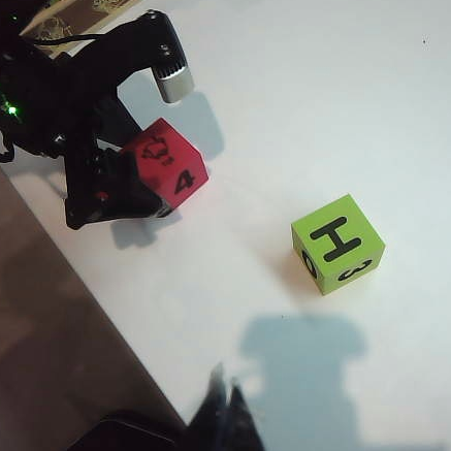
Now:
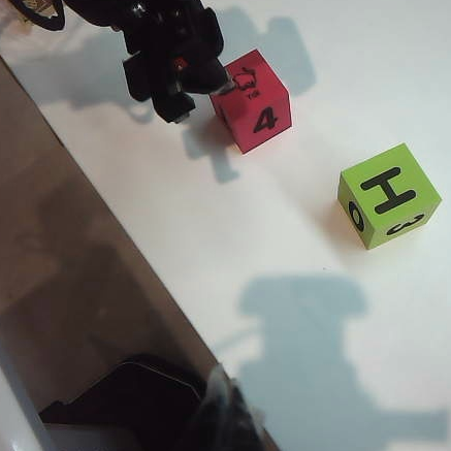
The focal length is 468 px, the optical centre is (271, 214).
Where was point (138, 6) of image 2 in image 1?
moved
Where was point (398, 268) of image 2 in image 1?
[354, 312]
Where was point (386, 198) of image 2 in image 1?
[334, 246]
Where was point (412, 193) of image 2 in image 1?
[357, 241]
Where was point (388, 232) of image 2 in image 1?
[339, 278]
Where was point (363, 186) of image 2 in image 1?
[313, 235]
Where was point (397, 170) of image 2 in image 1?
[343, 219]
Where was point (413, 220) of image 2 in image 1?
[362, 265]
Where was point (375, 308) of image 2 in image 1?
[333, 352]
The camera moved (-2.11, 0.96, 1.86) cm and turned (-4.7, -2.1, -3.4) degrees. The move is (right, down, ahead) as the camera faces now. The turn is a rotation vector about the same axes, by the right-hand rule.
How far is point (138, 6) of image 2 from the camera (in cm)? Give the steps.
In image 1: it moved, so can't triangulate
Depth ~ 23.9 cm
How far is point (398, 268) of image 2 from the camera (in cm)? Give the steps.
In image 1: (354, 312)
Lens distortion: small
Without the rotation = (354, 312) rotated by (4.7, 2.1, 3.4) degrees = (366, 278)
Shift in x = 366 - 398 = -32 px
Pixels from centre = 366 - 271 = 95 px
Depth = (focal length * move right - pixels from centre * move ahead) / shift = (468 * (-2.11) - 95 * 1.86) / (-32) = (-987.48 - 176.7) / (-32) = -1164.18 / (-32) = 36.4 cm
